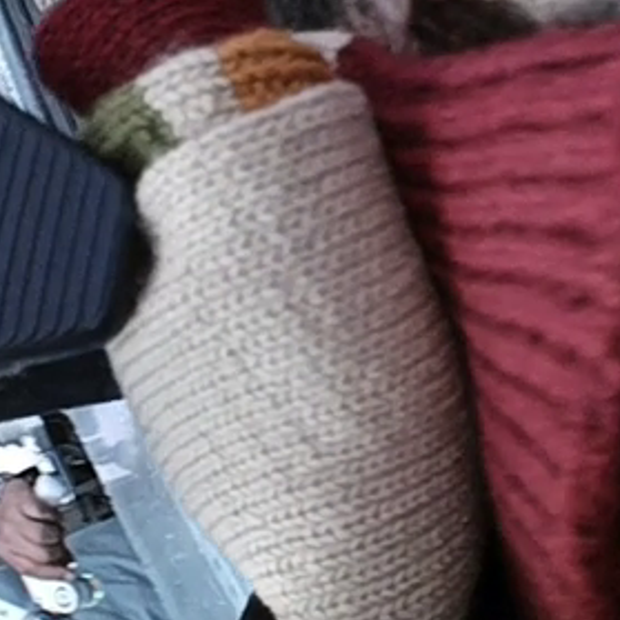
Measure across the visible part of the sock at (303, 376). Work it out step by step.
Real span ≈ 3.0 cm
Endpoints: (145, 434), (448, 323)
Span in the image = sqrt((448 - 145)^2 + (434 - 323)^2) = 323 px
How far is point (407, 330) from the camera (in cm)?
6.4
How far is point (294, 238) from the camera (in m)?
0.061
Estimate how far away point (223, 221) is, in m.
0.061
